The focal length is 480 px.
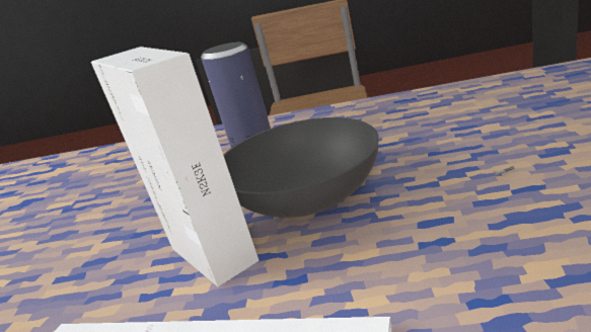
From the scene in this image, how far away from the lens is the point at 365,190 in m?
0.464

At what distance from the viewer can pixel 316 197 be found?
39.9cm

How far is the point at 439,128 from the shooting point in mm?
554

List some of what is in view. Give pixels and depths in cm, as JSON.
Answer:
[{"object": "can", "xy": [235, 90], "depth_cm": 54.9}, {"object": "bowl", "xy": [302, 165], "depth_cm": 52.5}, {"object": "box", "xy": [178, 158], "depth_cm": 34.3}]

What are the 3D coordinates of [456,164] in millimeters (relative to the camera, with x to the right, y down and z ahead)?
(161, -2, 467)

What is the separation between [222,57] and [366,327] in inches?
13.58

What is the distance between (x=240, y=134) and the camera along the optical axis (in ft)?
1.873

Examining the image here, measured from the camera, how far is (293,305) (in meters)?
0.344

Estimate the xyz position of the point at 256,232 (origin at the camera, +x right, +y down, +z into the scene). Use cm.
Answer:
(-3.4, 6.0, 44.5)

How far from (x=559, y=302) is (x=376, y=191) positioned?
0.205 metres

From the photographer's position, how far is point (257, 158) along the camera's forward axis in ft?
1.709

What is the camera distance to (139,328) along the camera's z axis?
13.77 inches

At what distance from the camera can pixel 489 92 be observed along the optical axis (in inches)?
24.34

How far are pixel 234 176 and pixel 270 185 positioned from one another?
3.9 cm
